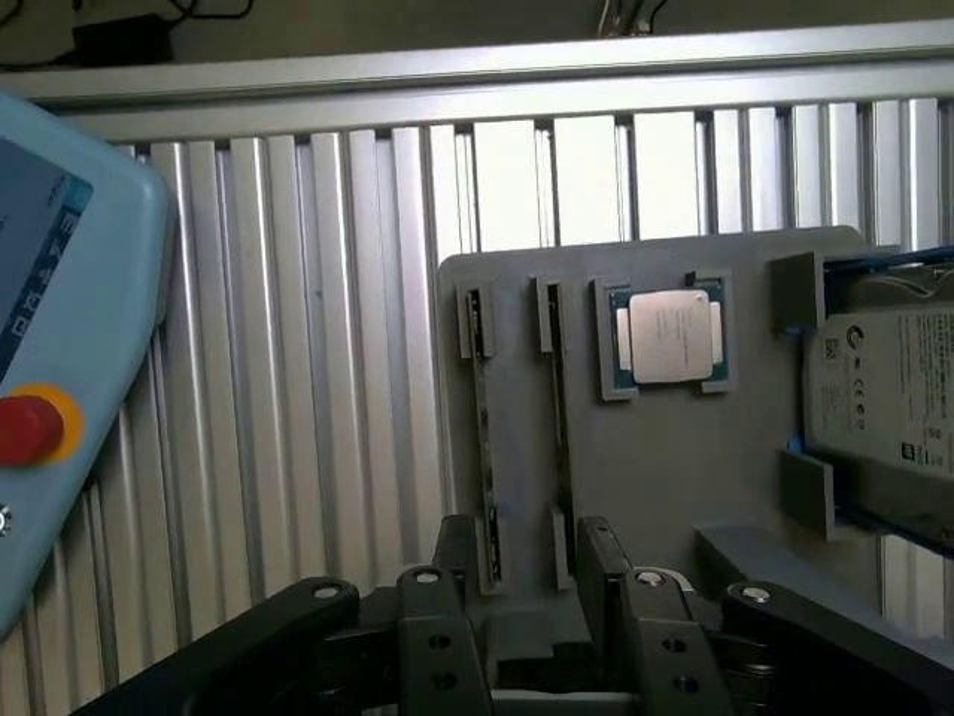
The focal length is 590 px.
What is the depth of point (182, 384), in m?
0.298
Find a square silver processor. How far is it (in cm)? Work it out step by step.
Position in the image: (674, 349)
Edge pixels: (675, 290), (675, 382)
Size in pixels = 382 − 290 = 92 px
Real size ≈ 4.3 cm
Depth = focal length × real size ÷ size in pixels = 590 × 4.3 ÷ 92 = 27.6 cm
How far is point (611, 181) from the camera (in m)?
0.293
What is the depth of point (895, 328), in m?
0.219
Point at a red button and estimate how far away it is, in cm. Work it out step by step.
Position in the image: (32, 421)
Edge pixels: (32, 397), (32, 463)
Size in pixels = 463 − 397 = 66 px
Real size ≈ 2.8 cm
Depth = focal length × real size ÷ size in pixels = 590 × 2.8 ÷ 66 = 25.0 cm
